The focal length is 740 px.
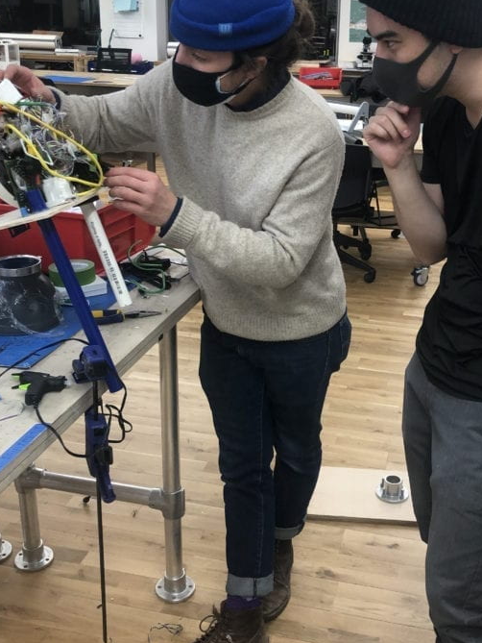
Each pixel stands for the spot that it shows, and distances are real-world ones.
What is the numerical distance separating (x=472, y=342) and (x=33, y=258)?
874 mm

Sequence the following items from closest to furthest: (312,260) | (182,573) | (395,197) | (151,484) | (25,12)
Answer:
(395,197) → (312,260) → (182,573) → (151,484) → (25,12)

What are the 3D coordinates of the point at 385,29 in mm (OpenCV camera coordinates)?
(207, -419, 1044)

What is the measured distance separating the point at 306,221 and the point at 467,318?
1.17 ft

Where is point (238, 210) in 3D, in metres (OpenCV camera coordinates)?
(0.00, -0.21, 1.39)

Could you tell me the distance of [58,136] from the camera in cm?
127

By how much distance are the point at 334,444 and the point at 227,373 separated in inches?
46.5

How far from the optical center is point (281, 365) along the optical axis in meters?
1.52

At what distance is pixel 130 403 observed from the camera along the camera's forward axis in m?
2.92

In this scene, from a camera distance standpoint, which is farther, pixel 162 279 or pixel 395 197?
pixel 162 279

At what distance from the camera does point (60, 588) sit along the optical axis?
200 centimetres

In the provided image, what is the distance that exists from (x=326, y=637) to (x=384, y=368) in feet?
5.14

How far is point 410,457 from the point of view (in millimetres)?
1358

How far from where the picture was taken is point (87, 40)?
10.0 m

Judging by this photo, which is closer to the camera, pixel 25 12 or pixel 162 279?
pixel 162 279

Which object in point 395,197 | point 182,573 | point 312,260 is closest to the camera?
point 395,197

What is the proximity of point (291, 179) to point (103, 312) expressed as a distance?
0.46m

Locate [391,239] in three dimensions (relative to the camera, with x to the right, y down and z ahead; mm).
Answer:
(1024, -556, 5002)

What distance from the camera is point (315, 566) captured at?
2.07m

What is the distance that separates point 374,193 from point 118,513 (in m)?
2.86

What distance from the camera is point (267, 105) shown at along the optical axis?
1.35 m

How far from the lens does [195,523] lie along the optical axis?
2.25 m
